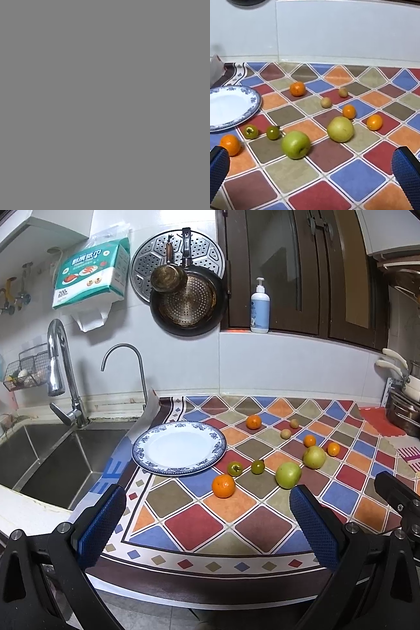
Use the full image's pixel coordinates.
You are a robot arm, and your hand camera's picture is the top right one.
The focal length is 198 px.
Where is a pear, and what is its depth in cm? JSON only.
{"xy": [340, 129], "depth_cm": 35.4}
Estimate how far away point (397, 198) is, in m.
0.246
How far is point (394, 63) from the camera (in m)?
0.621
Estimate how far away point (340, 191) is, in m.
0.270
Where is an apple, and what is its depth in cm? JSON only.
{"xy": [295, 144], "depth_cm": 31.7}
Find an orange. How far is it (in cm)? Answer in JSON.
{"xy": [230, 144], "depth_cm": 32.2}
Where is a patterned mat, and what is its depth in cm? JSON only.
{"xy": [308, 191], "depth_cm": 27.1}
